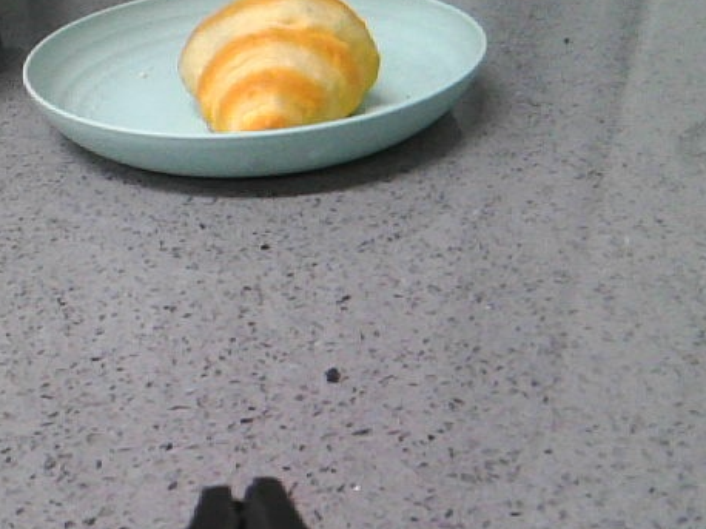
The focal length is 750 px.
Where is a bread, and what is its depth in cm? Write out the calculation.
Position in the image: (279, 54)
Edges: (179, 69), (374, 44)
Apparent size = sqrt((374 - 179)^2 + (69 - 44)^2) = 197 px
Actual size: about 8.2 cm
Depth = focal length * actual size / apparent size = 750 * 8.2 / 197 = 31.2 cm
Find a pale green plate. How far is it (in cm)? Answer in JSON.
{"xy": [119, 105], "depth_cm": 35.4}
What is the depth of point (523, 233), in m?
0.248
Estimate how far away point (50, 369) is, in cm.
21.1
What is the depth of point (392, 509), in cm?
16.5
